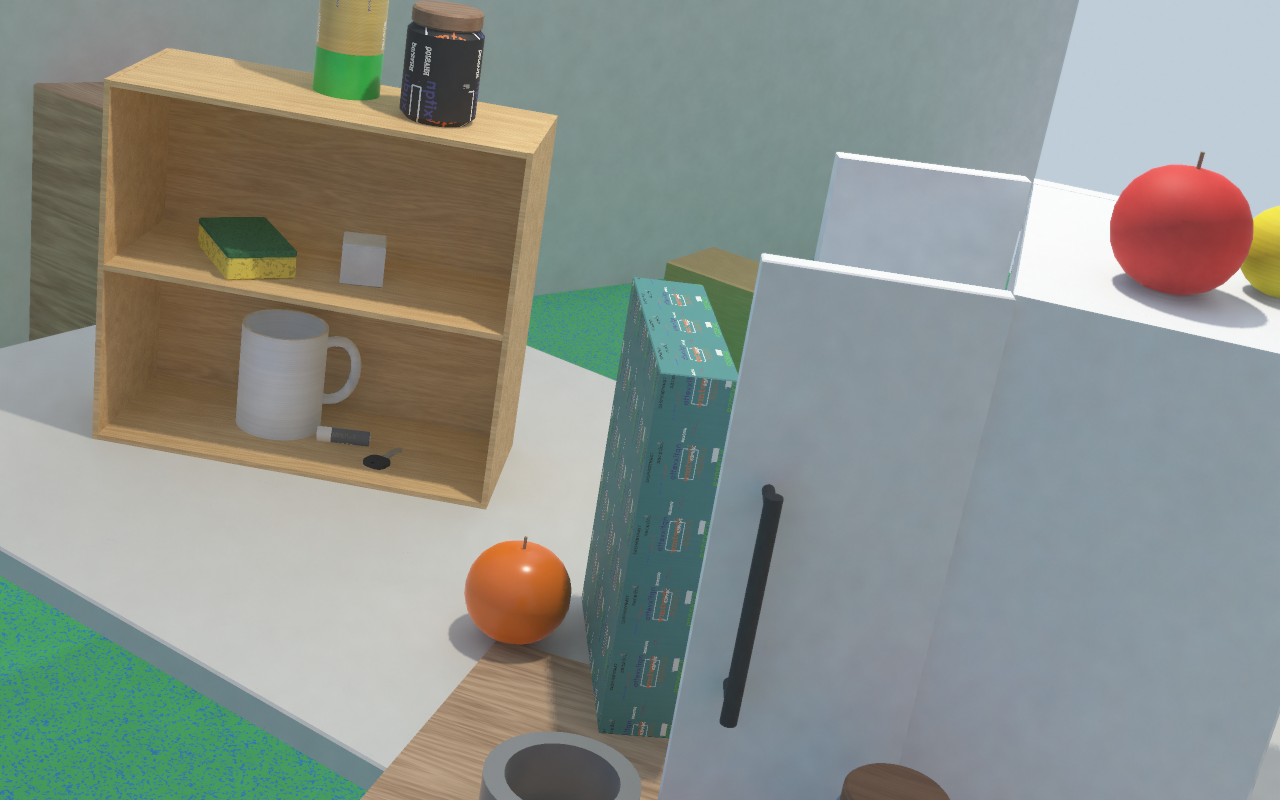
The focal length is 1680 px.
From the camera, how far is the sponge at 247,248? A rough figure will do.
Approx. 1.5 m
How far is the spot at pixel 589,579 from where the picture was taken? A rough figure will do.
Approx. 1.4 m
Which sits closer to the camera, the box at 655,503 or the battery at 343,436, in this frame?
The box
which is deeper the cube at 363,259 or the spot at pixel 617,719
The cube at 363,259
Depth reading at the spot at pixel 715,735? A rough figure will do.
Approx. 1.1 m
